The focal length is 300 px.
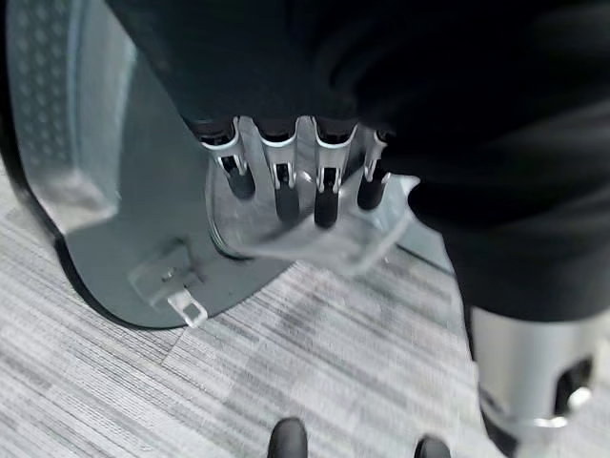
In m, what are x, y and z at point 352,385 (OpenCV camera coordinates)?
(0.079, 0.270, 0.584)

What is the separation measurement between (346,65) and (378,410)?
63.5 centimetres

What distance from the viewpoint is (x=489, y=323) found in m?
0.07

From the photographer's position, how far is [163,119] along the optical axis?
0.457 feet

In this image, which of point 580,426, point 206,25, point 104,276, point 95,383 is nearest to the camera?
point 206,25

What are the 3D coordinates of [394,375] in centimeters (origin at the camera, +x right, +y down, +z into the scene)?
(16.7, 26.0, 60.7)

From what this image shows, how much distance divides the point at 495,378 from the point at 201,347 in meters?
0.56

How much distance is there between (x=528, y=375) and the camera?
7.0 cm

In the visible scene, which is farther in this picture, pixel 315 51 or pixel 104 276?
pixel 104 276

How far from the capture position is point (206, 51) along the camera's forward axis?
66 mm

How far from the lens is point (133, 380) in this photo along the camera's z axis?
513 mm

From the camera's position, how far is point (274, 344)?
1.916 ft

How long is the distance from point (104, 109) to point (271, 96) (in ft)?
0.28

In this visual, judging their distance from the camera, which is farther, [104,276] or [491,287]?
[104,276]

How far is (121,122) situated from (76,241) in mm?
63

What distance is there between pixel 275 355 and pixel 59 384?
0.36 metres

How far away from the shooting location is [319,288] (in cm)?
64.7

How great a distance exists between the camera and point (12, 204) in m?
0.58

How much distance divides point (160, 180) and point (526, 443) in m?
0.18

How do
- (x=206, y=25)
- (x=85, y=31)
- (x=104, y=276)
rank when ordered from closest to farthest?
1. (x=206, y=25)
2. (x=85, y=31)
3. (x=104, y=276)

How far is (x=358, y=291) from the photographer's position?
0.66 m

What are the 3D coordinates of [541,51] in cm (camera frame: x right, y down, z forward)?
(3.5, -3.0, 4.5)

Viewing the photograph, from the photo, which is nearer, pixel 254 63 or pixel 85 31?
pixel 254 63
